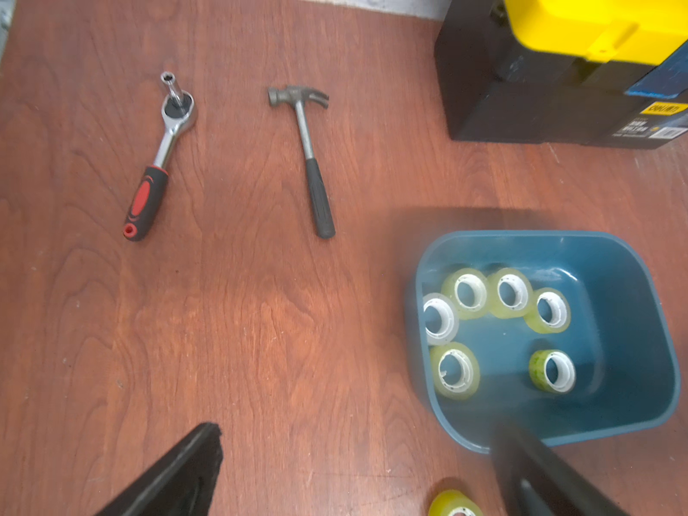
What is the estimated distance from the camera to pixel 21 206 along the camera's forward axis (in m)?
0.27

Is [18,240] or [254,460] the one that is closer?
[254,460]

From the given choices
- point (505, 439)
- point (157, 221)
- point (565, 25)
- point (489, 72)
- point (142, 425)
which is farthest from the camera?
point (157, 221)

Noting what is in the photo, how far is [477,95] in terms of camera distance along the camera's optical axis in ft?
0.95

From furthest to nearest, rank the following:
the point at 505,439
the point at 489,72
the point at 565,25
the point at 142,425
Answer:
1. the point at 489,72
2. the point at 142,425
3. the point at 565,25
4. the point at 505,439

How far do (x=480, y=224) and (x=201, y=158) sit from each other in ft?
1.03

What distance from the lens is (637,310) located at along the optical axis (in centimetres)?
27.2

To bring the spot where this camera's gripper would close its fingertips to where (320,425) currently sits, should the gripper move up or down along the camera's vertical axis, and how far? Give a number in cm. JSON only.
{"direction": "down", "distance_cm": 8.7}

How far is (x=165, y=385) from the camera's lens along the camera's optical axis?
9.82 inches

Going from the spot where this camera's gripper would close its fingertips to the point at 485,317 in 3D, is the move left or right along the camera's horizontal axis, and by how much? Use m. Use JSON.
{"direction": "right", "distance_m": 0.147}

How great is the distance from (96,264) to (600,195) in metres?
0.58

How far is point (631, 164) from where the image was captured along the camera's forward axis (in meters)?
0.40

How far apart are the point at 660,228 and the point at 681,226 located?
0.127 ft

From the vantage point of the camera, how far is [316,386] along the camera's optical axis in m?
0.26

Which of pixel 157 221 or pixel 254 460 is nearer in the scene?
pixel 254 460

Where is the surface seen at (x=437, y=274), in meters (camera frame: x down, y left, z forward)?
(0.017, -0.099, 0.301)

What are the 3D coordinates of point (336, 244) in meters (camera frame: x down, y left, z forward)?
(-0.013, 0.008, 0.303)

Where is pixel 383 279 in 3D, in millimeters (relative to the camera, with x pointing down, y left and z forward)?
(22, -41, 299)

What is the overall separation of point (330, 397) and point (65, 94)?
38.2cm

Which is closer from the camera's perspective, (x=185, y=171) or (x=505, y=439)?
(x=505, y=439)

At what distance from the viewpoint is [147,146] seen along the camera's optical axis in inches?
11.96

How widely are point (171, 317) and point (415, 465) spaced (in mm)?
252

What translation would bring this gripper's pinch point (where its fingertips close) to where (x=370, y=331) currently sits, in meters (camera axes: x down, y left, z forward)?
(0.016, -0.021, 0.190)

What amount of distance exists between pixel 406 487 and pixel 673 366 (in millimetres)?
260

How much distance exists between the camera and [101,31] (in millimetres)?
333

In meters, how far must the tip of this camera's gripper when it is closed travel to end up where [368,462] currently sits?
0.20

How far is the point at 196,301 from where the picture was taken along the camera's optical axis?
0.27m
